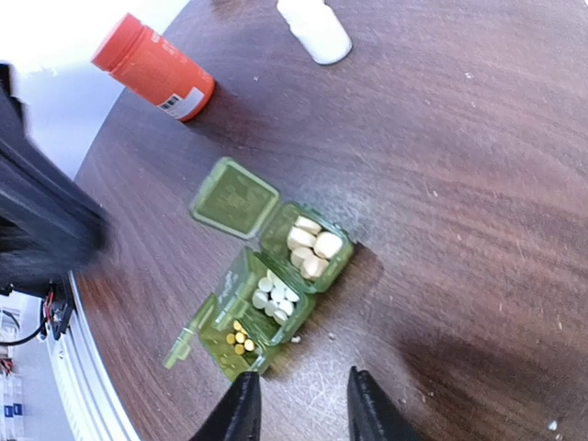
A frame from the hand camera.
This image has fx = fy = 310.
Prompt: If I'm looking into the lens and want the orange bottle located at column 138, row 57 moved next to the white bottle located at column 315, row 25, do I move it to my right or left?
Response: left

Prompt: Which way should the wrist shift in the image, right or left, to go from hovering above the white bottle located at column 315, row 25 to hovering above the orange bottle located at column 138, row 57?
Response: left

